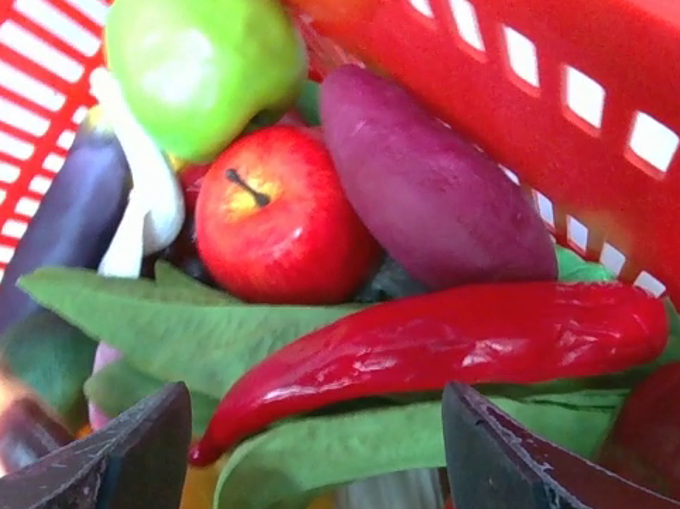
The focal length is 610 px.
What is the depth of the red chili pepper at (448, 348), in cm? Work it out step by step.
Real size ≈ 13.3 cm
Endpoints: (223, 399), (660, 301)
Size in pixels = √((660 - 223)² + (399 - 301)²) = 448 px
Distance = focal length × real size / size in pixels = 610 × 13.3 / 448 = 18.1 cm
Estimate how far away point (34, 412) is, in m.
0.17
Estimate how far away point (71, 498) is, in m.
0.08
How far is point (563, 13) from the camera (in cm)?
11.4
